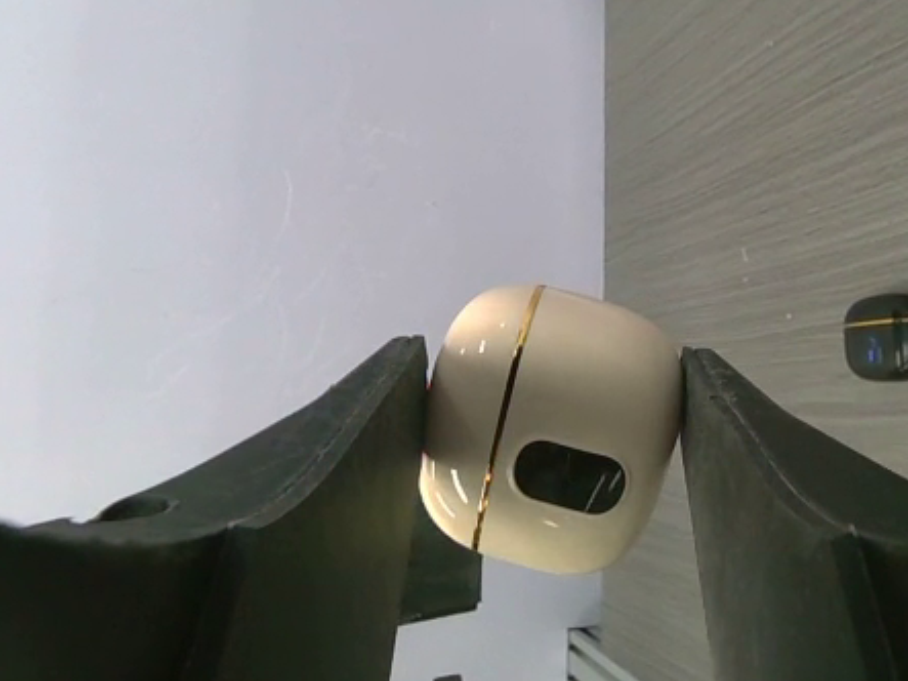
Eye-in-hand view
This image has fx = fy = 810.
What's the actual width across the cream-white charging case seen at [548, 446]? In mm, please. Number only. 42
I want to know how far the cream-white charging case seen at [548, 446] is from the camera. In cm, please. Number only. 13.5
